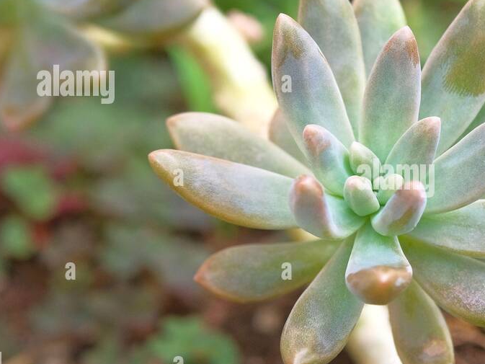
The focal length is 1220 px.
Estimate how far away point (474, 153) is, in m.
0.24
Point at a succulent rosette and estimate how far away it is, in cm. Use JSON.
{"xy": [389, 179], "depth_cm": 24.4}
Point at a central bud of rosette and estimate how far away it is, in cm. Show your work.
Position in the image: (354, 190)
Opposite edges: (299, 176), (424, 210)
Apparent span = sqrt((424 - 299)^2 + (210 - 176)^2) = 130 px
True span ≈ 2.5 cm
Depth = focal length * true span / apparent span = 1220 * 2.5 / 130 = 23.5 cm
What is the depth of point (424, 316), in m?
0.25
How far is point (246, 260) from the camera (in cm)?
25.0
